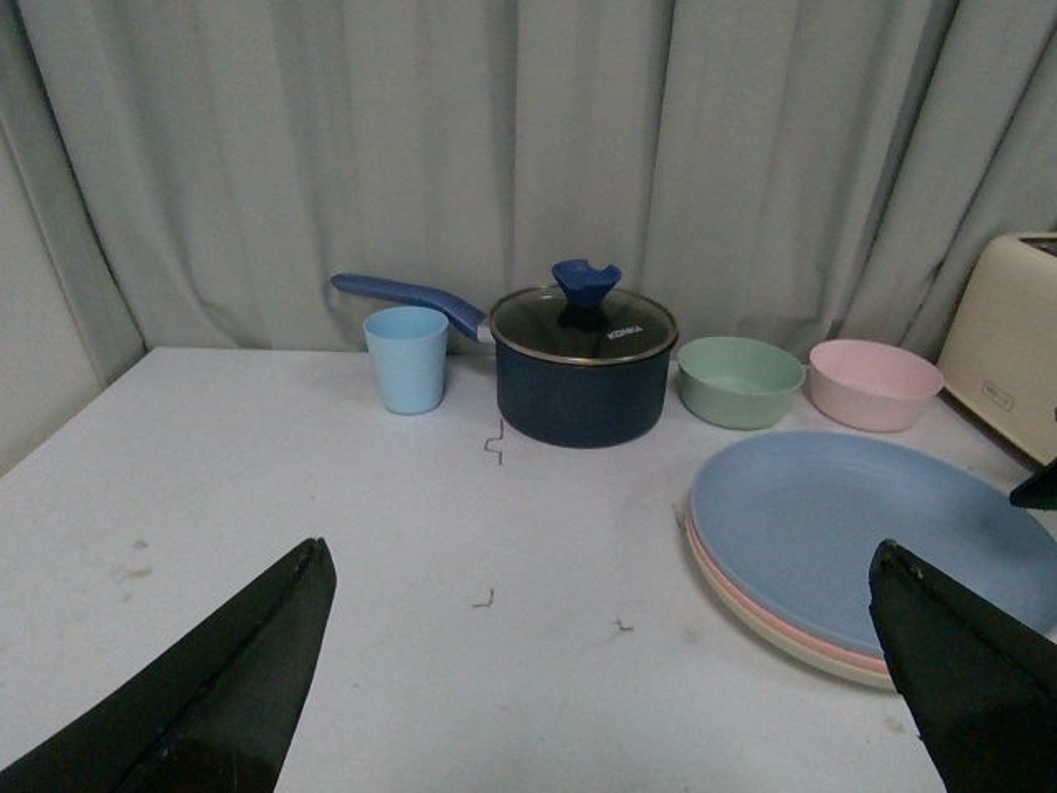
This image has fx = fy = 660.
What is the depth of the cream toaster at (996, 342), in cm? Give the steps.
True span ≈ 18.1 cm
Edges: (996, 238), (996, 432)
Apparent span = 432 − 238 = 194 px
Distance = focal length × true span ÷ apparent span = 660 × 18.1 ÷ 194 = 61.6 cm
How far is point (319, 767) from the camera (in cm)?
33.2
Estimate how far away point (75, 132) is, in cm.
57.8
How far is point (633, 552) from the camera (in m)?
0.468
